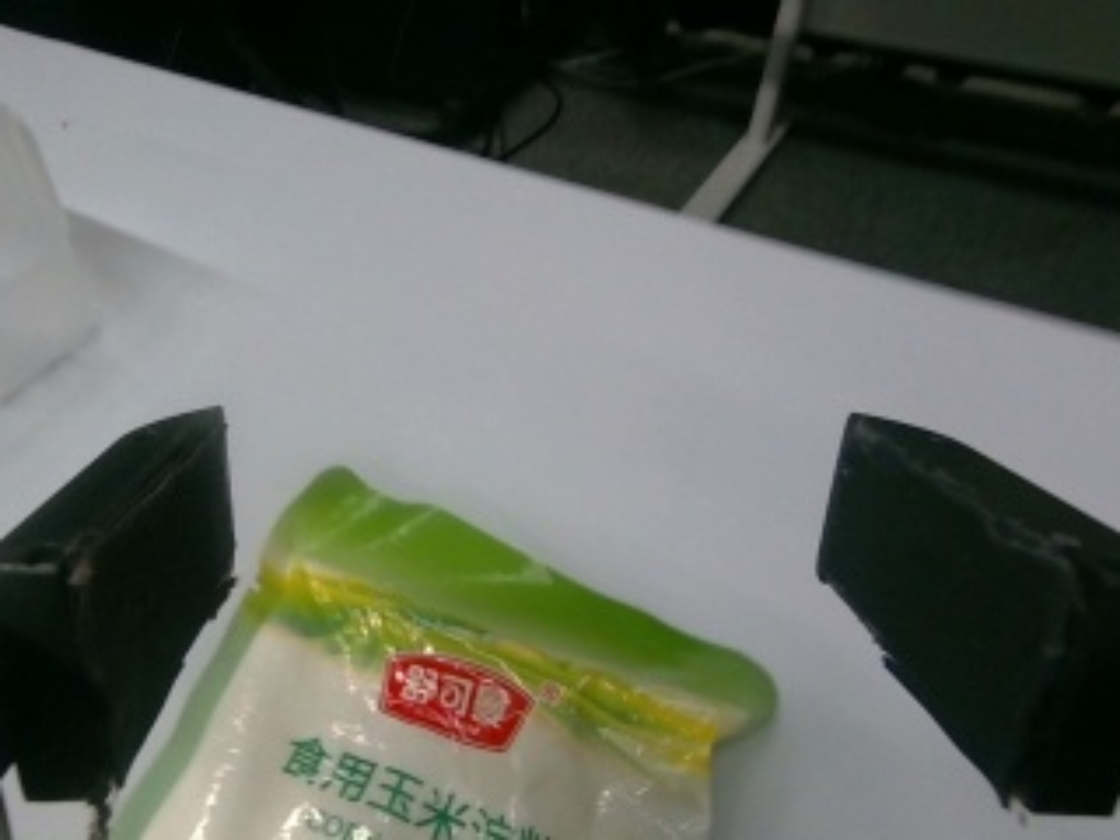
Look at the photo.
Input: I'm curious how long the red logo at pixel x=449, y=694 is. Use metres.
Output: I make the red logo at pixel x=449, y=694 about 0.038 metres.
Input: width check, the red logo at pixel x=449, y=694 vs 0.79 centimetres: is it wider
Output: yes
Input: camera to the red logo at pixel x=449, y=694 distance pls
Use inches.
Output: The camera is 7.8 inches from the red logo at pixel x=449, y=694.
